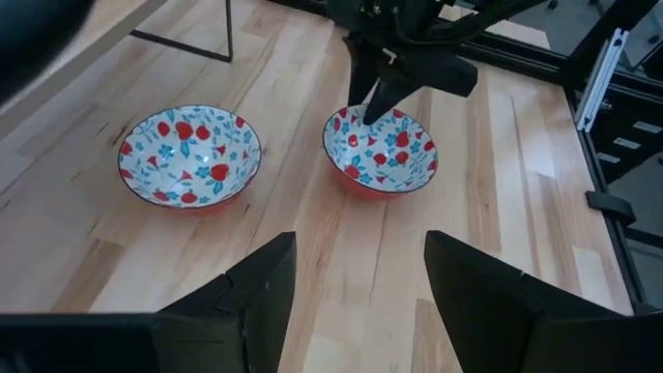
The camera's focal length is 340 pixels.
the floral mini bowl at pixel (190,155) camera distance (cm): 34.4
width across the floral mini bowl at pixel (190,155) (cm): 11.9
